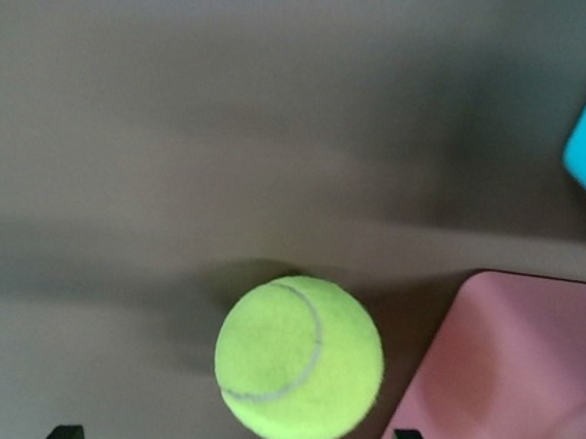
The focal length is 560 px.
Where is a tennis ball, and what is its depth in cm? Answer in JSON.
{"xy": [299, 361], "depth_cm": 19.6}
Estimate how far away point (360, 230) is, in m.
0.231
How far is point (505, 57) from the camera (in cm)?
20.0
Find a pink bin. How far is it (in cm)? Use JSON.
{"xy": [569, 401], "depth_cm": 18.4}
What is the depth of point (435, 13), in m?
0.187
